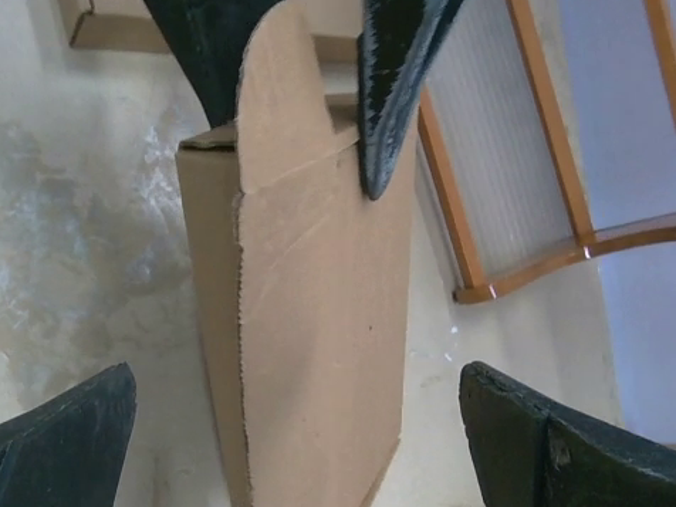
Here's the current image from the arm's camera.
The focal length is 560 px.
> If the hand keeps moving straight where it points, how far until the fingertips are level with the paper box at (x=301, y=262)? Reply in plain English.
Looking down the gripper's axis, the fingertips are behind the paper box at (x=301, y=262) by 1.2 in.
